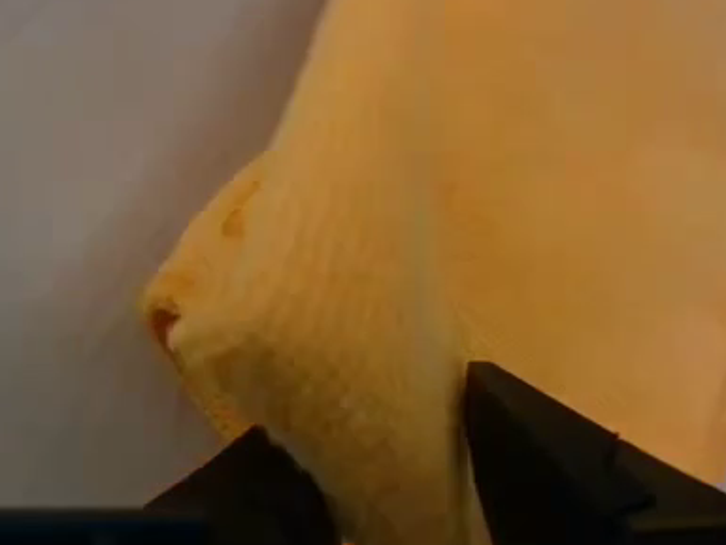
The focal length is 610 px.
the surface at (596, 148) to the surface at (8, 249) dist - 15 centimeters
the surface at (574, 87) to the surface at (99, 129) dist - 13 centimeters
the surface at (577, 544) to the surface at (170, 372) dist - 7 centimeters
the surface at (574, 87) distance to camera - 17 centimeters
the surface at (577, 544) or the surface at (99, 129) farther away - the surface at (99, 129)
the surface at (278, 208) depth - 9 centimeters
viewer distance to the surface at (170, 372) - 11 centimeters
